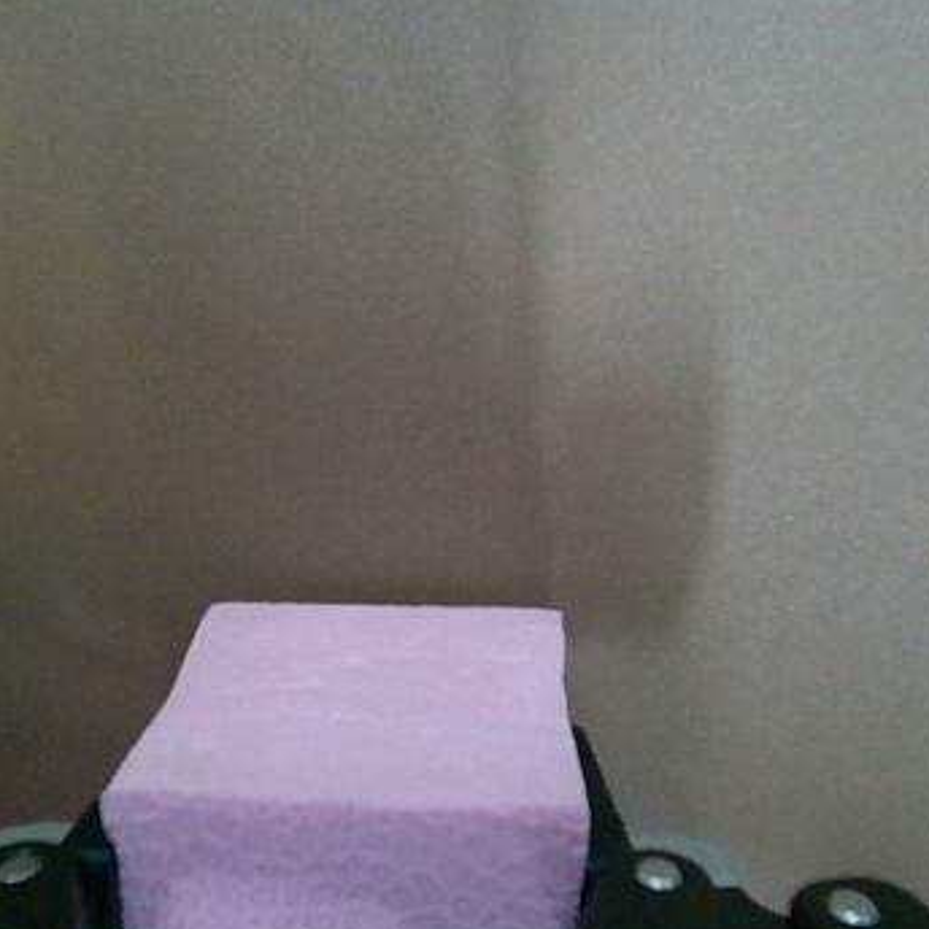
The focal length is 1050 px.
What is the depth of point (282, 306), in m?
0.175
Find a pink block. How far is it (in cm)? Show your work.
Pixel: (347, 822)
Edge pixels: (106, 829), (587, 829)
Apparent span = 587 - 106 = 481 px
True span ≈ 5.6 cm
Distance = focal length * true span / apparent span = 1050 * 5.6 / 481 = 12.2 cm
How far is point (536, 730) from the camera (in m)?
0.135
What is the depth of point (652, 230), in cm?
16.8
